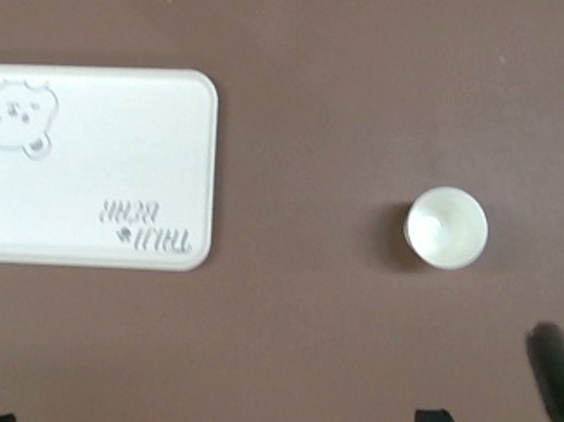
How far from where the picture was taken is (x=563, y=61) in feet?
2.46

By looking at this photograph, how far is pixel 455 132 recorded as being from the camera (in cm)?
74.6

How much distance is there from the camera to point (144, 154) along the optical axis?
74.8cm

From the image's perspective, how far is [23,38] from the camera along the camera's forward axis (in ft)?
2.50

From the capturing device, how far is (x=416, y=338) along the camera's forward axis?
2.409 ft

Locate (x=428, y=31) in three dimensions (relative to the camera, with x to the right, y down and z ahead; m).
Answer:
(0.165, -0.203, 0.753)

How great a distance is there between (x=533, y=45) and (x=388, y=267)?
0.977 ft

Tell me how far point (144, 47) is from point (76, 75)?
0.08 metres

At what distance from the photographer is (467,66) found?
2.461 feet

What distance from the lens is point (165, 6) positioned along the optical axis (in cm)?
76.0

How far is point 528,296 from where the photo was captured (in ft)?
2.41

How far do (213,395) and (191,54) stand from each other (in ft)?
1.25

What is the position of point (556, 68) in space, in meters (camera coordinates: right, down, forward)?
(0.306, -0.160, 0.748)

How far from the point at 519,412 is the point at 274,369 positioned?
265mm

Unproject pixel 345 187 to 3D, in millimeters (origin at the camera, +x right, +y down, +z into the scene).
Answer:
(69, -26, 745)

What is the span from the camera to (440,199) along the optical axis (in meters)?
0.67

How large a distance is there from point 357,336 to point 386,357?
38mm

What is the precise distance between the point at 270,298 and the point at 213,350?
84mm
